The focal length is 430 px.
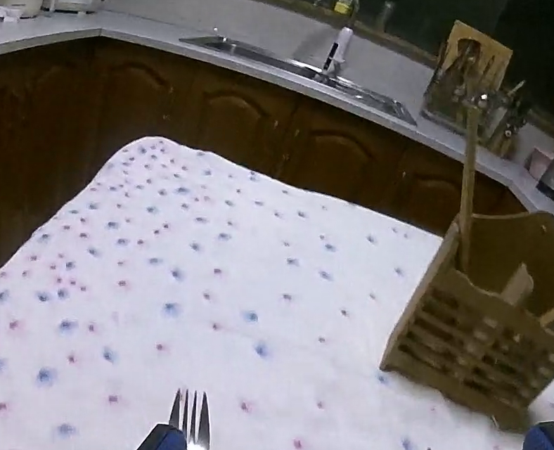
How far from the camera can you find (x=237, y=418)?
276mm

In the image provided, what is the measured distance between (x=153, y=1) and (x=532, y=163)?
70.76 inches

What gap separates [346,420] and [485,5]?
1.96 metres

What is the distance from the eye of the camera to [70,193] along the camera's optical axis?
1472 millimetres

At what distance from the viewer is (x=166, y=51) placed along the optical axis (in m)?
1.26

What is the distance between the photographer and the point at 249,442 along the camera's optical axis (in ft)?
0.85

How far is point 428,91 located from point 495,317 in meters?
1.45

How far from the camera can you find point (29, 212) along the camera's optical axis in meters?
1.26

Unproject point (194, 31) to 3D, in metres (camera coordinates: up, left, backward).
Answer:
(0.788, 0.356, -1.612)

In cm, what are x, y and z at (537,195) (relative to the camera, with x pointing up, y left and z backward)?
(12.7, -84.0, -123.8)

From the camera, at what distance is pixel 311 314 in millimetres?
401

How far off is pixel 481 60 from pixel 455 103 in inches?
8.20

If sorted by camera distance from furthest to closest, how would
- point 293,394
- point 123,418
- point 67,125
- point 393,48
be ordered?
point 393,48, point 67,125, point 293,394, point 123,418

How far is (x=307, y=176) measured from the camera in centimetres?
137.6

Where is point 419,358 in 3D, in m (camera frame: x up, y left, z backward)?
(-0.116, -0.124, -0.352)

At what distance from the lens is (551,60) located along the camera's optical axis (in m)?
1.65

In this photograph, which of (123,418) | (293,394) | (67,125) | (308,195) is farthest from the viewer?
(67,125)

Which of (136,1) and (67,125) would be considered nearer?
(67,125)

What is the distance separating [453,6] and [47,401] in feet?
6.59

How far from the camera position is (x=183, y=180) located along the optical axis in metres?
0.56

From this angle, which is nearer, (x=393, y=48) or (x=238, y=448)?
(x=238, y=448)

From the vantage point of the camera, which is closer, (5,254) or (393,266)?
(393,266)

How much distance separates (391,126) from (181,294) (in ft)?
3.47
